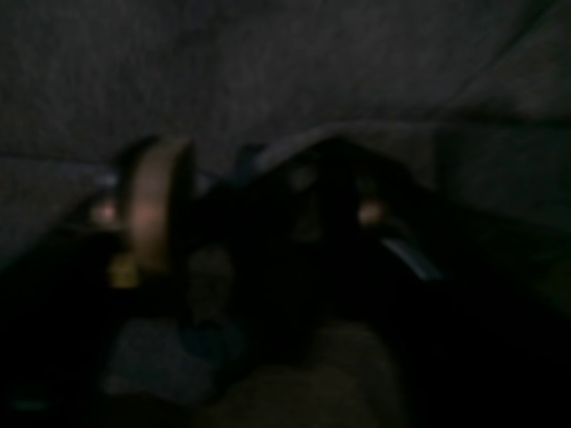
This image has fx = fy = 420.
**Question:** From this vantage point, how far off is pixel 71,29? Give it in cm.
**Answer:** 15.4 centimeters

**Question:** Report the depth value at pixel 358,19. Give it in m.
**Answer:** 0.126 meters

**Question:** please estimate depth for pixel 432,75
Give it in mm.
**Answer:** 123 millimeters

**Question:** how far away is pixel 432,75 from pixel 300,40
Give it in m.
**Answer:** 0.042 meters

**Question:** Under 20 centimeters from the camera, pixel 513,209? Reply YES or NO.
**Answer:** YES

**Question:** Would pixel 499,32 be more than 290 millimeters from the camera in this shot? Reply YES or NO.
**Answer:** NO

